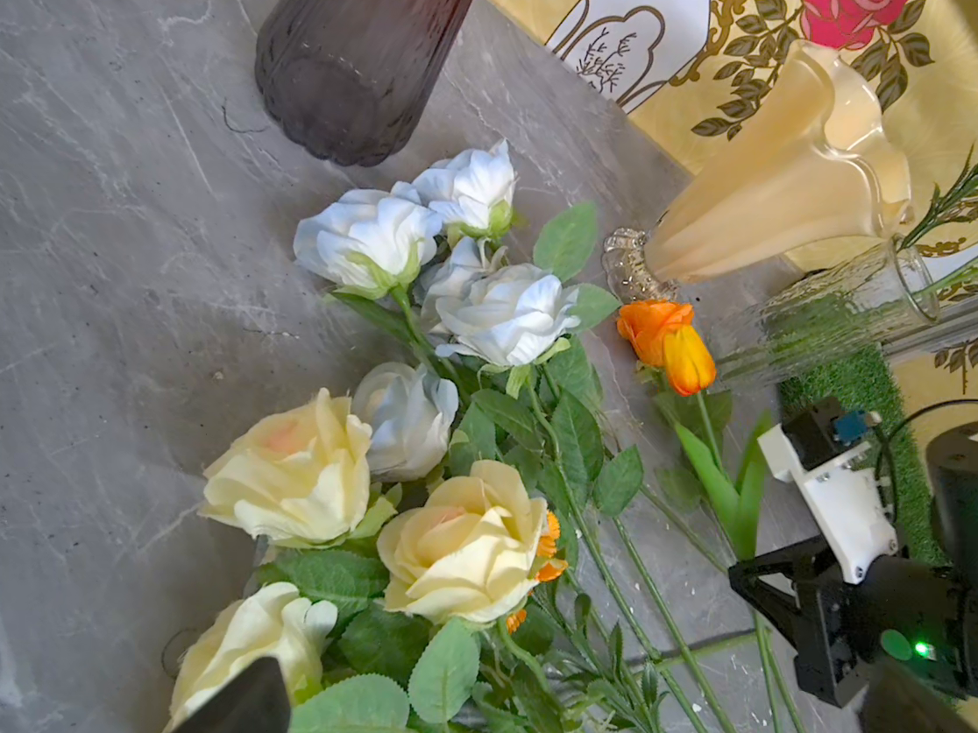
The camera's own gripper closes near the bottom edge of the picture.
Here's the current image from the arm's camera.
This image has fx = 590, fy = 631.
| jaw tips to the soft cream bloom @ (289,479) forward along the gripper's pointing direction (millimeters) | 127 |
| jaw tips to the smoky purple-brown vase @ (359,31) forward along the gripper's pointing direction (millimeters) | 303 |
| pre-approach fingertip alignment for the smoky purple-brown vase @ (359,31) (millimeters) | 113 left; 94 up |
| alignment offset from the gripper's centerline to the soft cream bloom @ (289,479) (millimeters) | 110 left; 58 down |
